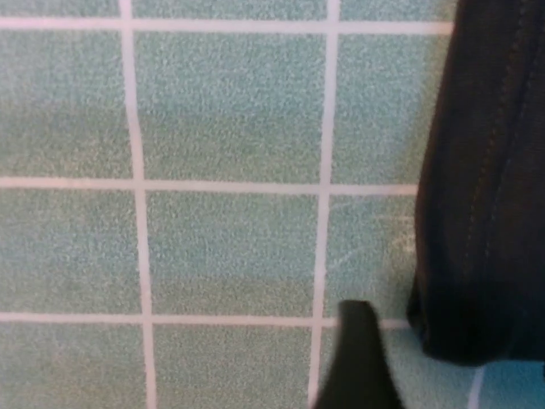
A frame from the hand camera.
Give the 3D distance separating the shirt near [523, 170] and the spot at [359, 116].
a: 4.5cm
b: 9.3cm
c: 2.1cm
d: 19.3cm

a

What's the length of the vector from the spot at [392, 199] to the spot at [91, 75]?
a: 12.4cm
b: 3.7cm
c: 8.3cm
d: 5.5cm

c

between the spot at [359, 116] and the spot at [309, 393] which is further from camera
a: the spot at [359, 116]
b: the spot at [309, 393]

b

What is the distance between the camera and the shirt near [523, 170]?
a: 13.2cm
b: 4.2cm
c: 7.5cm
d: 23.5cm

a

